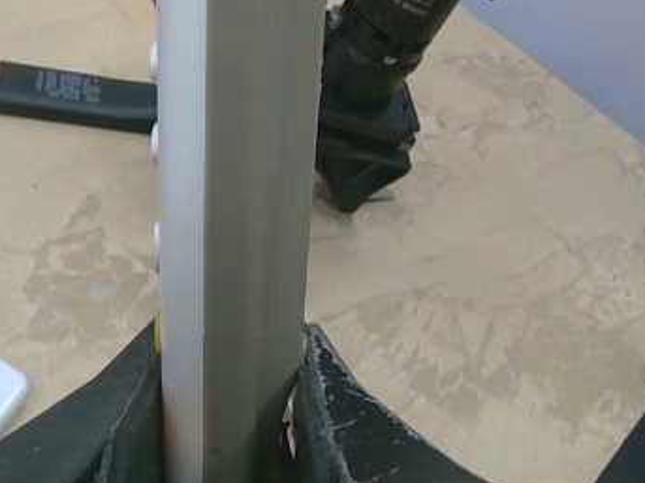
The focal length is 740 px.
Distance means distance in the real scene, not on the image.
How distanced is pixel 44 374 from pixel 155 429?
30.5cm

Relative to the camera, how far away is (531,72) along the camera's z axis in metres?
0.781

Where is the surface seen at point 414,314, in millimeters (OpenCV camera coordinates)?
(61, 49, 500)

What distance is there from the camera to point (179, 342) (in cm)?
10.0

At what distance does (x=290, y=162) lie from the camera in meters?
0.097

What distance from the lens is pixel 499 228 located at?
59.1 cm

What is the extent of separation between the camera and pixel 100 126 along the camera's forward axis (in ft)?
1.670

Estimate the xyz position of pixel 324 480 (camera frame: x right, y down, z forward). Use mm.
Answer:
(0, 25, 78)

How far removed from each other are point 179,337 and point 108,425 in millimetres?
16

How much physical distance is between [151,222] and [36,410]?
0.484 ft

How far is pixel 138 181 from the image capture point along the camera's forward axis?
49.1 cm

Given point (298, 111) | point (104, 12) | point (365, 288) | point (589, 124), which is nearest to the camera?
point (298, 111)

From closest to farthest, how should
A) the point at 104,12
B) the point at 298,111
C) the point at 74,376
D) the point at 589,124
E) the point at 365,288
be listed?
the point at 298,111 → the point at 74,376 → the point at 365,288 → the point at 104,12 → the point at 589,124

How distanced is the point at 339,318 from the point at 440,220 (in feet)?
0.466

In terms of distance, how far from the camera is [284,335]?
10.7cm

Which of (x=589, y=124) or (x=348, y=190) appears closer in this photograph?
(x=348, y=190)

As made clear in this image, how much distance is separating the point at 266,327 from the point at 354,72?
34.5 cm

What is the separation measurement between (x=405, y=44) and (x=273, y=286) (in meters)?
0.336

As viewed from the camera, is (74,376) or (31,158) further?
(31,158)

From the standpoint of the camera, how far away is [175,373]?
0.334 ft

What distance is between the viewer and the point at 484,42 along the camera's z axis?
0.790 metres

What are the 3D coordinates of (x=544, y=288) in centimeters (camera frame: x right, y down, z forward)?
(16.6, 3.5, 56.3)

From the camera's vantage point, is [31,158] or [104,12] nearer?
[31,158]
